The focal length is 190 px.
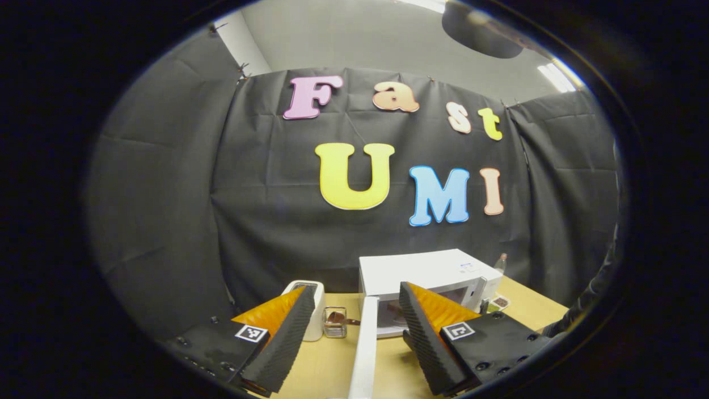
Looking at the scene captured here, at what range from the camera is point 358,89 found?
0.799 meters

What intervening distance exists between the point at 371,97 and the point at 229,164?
79.6 cm

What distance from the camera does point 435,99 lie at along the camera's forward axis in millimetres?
839

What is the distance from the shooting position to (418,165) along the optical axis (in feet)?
2.723

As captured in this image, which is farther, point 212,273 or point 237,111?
point 237,111

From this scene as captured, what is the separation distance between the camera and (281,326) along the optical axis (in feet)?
0.244

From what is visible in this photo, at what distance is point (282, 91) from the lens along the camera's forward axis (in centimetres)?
75.1

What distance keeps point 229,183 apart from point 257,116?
40.1 cm

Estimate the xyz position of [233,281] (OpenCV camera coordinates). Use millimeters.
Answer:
(-617, 465, 683)

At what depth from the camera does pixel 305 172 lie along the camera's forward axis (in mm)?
754

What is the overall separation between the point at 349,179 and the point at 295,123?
1.321 feet

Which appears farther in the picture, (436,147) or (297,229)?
(436,147)

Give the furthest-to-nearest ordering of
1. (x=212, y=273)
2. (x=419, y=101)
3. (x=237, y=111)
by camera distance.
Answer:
(x=419, y=101) → (x=237, y=111) → (x=212, y=273)

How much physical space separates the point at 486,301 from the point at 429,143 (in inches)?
32.79

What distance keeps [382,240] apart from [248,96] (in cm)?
110.2

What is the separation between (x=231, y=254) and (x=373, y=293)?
699 millimetres

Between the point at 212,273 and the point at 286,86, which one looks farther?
the point at 286,86

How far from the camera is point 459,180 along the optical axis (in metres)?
0.846

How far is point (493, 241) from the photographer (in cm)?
85.5

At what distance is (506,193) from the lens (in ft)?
2.905

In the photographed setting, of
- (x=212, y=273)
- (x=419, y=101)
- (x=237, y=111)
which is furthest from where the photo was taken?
(x=419, y=101)

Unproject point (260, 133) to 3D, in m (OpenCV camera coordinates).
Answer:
(-0.446, -0.358, 0.724)

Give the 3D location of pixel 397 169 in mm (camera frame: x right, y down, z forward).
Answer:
(199, -160, 816)
